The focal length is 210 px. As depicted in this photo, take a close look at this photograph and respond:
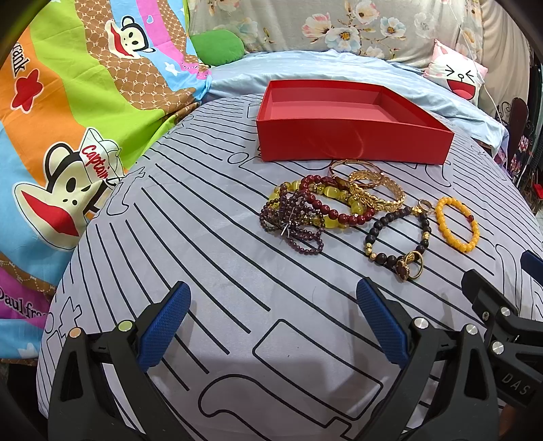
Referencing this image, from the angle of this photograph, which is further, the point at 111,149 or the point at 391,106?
the point at 391,106

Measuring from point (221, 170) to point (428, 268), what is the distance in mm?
221

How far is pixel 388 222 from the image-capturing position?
150 mm

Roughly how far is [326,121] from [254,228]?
0.122m

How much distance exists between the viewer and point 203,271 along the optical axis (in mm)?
141

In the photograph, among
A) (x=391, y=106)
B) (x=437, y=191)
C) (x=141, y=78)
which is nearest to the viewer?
(x=437, y=191)

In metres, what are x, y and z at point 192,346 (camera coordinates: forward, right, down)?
(0.105, -0.049, 0.078)

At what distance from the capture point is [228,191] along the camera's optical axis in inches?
7.71

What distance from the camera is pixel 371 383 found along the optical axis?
3.13 inches

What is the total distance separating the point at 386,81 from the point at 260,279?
666 millimetres

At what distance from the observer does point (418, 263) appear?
12.6 centimetres

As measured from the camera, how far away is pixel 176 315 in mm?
93

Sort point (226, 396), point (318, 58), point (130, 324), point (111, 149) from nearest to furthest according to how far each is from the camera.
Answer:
point (130, 324), point (226, 396), point (111, 149), point (318, 58)

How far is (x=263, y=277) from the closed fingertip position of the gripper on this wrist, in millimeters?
8

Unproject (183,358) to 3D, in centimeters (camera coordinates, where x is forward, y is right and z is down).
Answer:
(9.9, -5.4, 8.5)

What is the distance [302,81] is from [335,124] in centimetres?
23.5

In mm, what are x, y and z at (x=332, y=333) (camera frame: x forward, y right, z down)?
(105, 36, 66)

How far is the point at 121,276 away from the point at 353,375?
18.5 centimetres

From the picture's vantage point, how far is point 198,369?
0.094m

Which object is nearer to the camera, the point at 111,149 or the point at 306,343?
the point at 306,343

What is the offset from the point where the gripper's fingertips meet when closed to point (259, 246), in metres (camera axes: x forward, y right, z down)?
(0.022, -0.009, -0.015)

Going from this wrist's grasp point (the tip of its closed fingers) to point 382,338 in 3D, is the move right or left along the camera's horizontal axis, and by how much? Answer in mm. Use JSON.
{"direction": "right", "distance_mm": 51}

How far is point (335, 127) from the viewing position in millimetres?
183

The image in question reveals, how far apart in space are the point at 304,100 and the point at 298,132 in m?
0.234

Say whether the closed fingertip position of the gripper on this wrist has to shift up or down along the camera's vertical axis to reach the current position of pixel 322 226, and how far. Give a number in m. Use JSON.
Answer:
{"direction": "up", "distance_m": 0.030}

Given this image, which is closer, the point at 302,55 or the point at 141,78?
the point at 141,78

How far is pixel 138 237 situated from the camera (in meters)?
0.166
